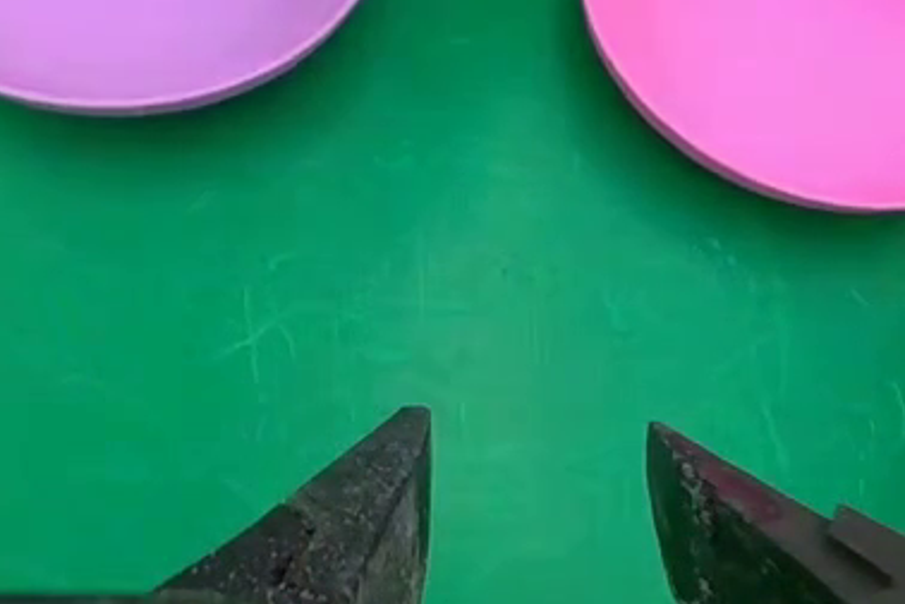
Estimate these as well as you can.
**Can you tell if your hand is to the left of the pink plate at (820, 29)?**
Yes.

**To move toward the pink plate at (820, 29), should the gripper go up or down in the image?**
up

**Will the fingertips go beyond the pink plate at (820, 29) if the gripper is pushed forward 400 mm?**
Yes.

